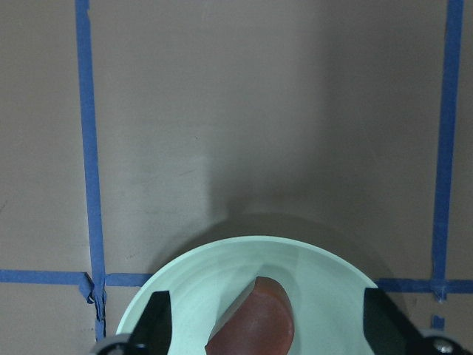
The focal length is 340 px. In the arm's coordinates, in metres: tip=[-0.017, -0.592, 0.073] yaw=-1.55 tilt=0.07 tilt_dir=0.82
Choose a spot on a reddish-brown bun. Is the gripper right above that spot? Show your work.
Reddish-brown bun: at (251, 325)
Spot straight below the gripper: (263, 258)
Gap right in the picture: about -0.008 m
Gap up in the picture: about -0.031 m
Picture right, in the arm's axes = (cos(yaw), sin(yaw)) = (cos(-1.55), sin(-1.55)) = (0.021, -1.000)
Picture up, in the arm's axes = (-sin(yaw), cos(yaw)) = (1.000, 0.021)
Move = gap right * picture right + gap up * picture up = -0.008 * (0.021, -1.000) + (-0.031) * (1.000, 0.021) = (-0.031, 0.007) m
Goal = tip + move = (-0.017, -0.592) + (-0.031, 0.007) = (-0.048, -0.585) m
Length of the move = sqrt((-0.031)^2 + 0.007^2) = 0.032 m
Lined up (within 0.02 m)? 0.032 >= 0.02, so no
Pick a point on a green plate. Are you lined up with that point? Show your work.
Green plate: at (325, 274)
Spot straight below the gripper: (263, 258)
Gap right in the picture: about 0.041 m
Gap up in the picture: about -0.010 m
Picture right, in the arm's axes = (cos(yaw), sin(yaw)) = (cos(-1.55), sin(-1.55)) = (0.021, -1.000)
Picture up, in the arm's axes = (-sin(yaw), cos(yaw)) = (1.000, 0.021)
Move = gap right * picture right + gap up * picture up = 0.041 * (0.021, -1.000) + (-0.010) * (1.000, 0.021) = (-0.009, -0.041) m
Goal = tip + move = (-0.017, -0.592) + (-0.009, -0.041) = (-0.026, -0.633) m
Length of the move = sqrt((-0.009)^2 + (-0.041)^2) = 0.042 m
Lined up (within 0.02 m)? 0.042 >= 0.02, so no
